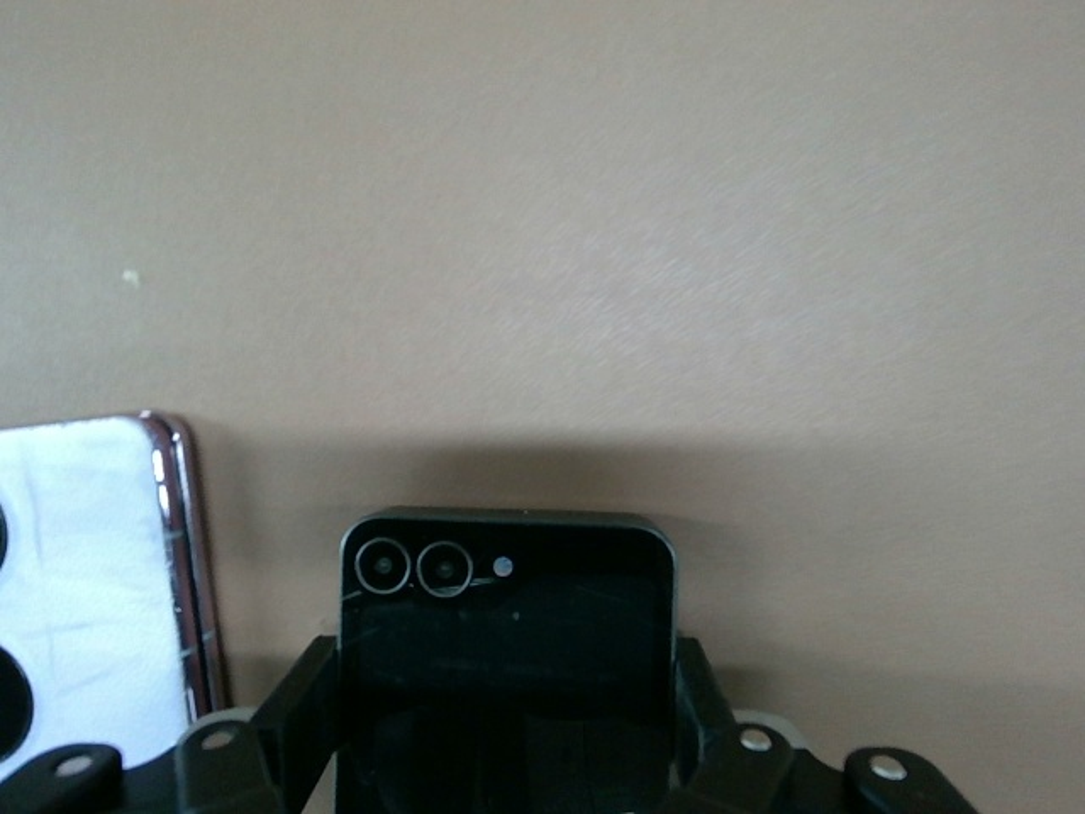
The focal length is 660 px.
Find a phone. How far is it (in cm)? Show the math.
Position in the image: (506, 636)
Endpoints: (342, 660), (674, 668)
Span in the image = sqrt((674 - 342)**2 + (668 - 660)**2) = 332 px
Actual span ~ 7.1 cm
Distance from the camera = focal length * actual span / span in the image = 660 * 7.1 / 332 = 14.1 cm
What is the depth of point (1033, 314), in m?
0.146
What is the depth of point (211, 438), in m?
0.163
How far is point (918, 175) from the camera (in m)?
0.147
